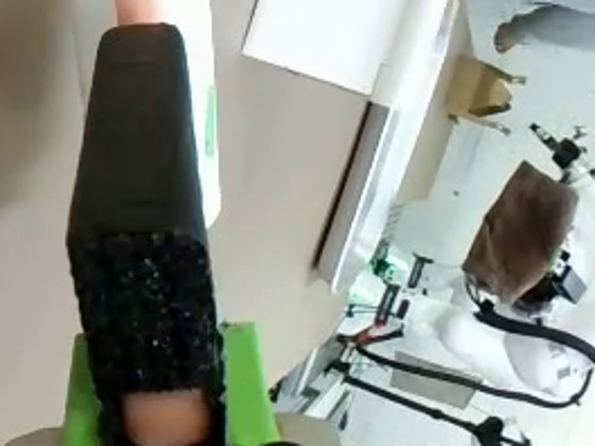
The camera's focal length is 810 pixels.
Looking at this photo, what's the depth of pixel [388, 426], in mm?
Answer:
3917
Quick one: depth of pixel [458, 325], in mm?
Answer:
2117
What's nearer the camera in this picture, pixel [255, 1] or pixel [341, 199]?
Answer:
pixel [255, 1]
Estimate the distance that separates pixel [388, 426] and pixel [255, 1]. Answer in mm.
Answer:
3680
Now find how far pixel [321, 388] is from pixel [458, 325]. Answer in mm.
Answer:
634
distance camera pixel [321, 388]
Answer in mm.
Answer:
2581
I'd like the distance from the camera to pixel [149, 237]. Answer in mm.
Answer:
107
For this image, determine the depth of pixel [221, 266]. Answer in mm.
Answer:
584
